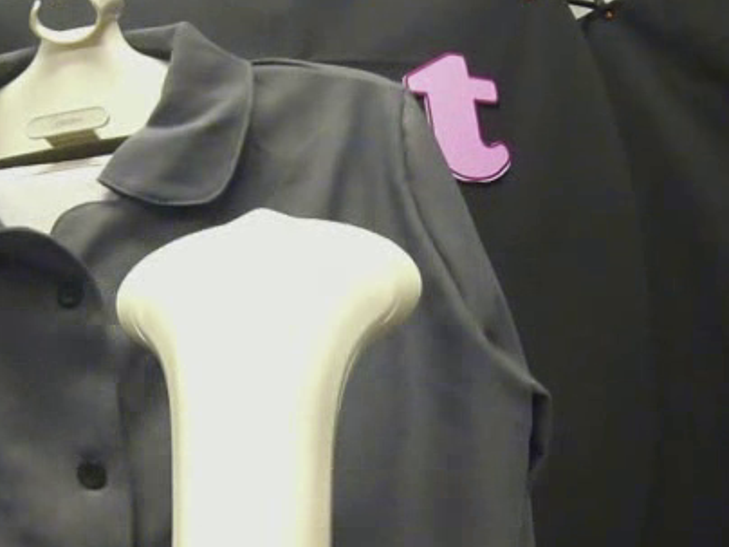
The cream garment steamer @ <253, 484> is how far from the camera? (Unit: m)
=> 0.113 metres
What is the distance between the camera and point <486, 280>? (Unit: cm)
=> 28.3 centimetres
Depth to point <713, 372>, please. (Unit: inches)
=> 36.4 inches
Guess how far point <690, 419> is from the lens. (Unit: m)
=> 0.946 metres
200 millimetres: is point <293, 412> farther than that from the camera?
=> no
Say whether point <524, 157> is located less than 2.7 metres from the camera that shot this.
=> yes
